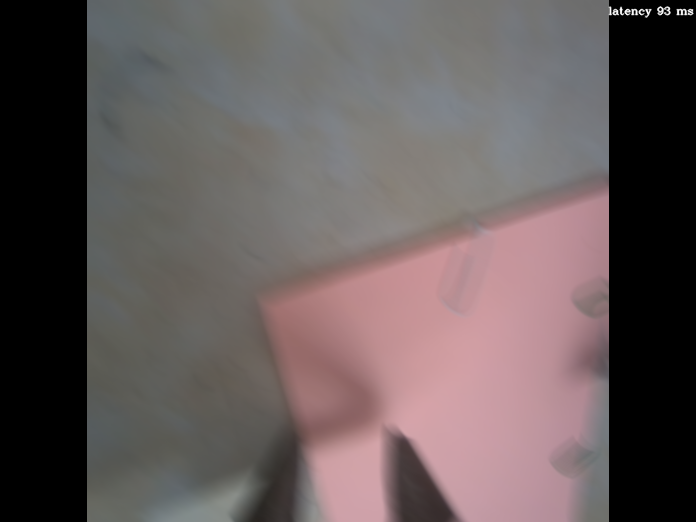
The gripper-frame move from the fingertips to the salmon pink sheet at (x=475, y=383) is 2.1 inches to the right, 0.1 inches up and 0.8 inches forward.
